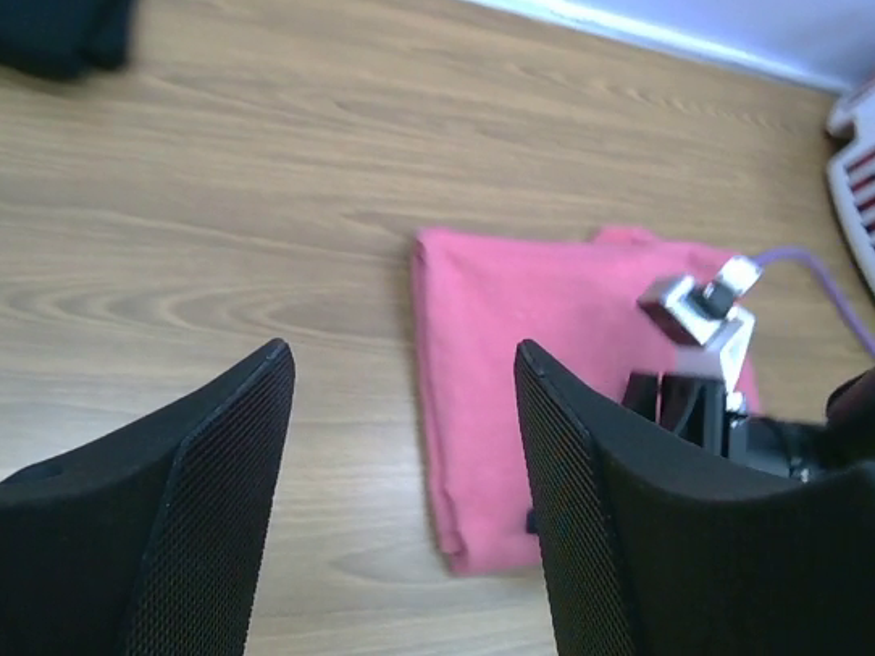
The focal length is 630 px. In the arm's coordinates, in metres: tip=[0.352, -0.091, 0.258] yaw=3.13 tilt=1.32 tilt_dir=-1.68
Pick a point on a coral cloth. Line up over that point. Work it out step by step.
Coral cloth: at (489, 293)
Spot straight below the gripper: (267, 478)
Error right in the picture ≈ 0.131 m
Error up in the picture ≈ 0.121 m
Picture right, in the arm's axes = (cos(yaw), sin(yaw)) = (cos(3.13), sin(3.13)) = (-1.000, 0.012)
Picture up, in the arm's axes = (-sin(yaw), cos(yaw)) = (-0.012, -1.000)
Move = error right × picture right + error up × picture up = 0.131 × (-1.000, 0.012) + 0.121 × (-0.012, -1.000) = (-0.132, -0.119) m
Goal = tip + move = (0.352, -0.091) + (-0.132, -0.119) = (0.220, -0.210) m
Length of the move = √((-0.132)² + (-0.119)²) = 0.178 m
Lined up to begin with (within 0.02 m)? 0.178 ≥ 0.02, so no
